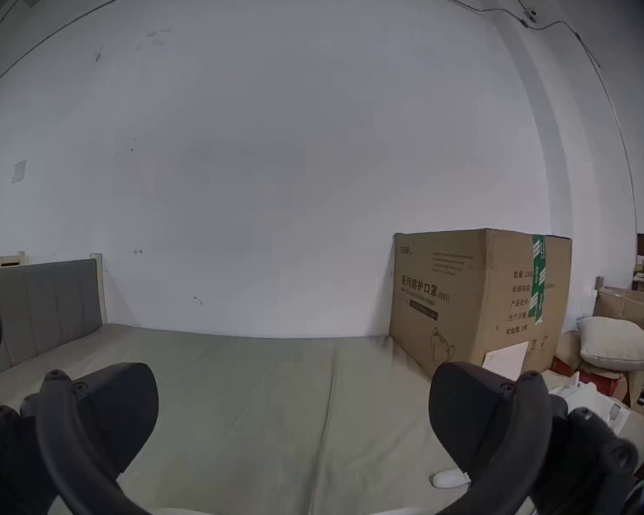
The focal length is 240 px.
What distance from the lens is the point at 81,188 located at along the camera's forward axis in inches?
34.89

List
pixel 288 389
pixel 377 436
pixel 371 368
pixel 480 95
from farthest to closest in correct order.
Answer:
pixel 480 95 → pixel 371 368 → pixel 288 389 → pixel 377 436

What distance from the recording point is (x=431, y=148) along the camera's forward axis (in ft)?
3.72

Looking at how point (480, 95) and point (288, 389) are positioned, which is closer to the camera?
point (288, 389)

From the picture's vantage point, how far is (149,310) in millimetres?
995

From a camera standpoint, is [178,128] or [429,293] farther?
[178,128]

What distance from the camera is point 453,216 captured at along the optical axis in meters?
1.16

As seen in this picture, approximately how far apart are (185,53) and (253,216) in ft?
3.67

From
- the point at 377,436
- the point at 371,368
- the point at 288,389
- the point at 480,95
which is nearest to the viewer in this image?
the point at 377,436

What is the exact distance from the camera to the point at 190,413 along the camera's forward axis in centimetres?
47.5

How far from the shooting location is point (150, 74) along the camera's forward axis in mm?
905

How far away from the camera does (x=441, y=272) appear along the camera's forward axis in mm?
771

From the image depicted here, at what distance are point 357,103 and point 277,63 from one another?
47.9cm

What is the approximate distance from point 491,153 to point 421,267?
97.0 centimetres

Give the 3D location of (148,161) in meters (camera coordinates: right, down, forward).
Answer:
(-0.860, -0.490, 0.953)

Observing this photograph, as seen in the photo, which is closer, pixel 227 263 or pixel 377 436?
pixel 377 436

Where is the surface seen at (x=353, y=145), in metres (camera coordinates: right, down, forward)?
(0.162, -0.536, 1.092)

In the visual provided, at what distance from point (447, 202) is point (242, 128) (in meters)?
1.09

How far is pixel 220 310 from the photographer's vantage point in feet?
3.44

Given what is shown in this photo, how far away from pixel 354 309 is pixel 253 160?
0.84m

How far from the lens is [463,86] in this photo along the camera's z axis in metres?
1.13

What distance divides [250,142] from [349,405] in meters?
1.12

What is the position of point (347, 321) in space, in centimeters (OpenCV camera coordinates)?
(12.6, 30.6, 114.2)
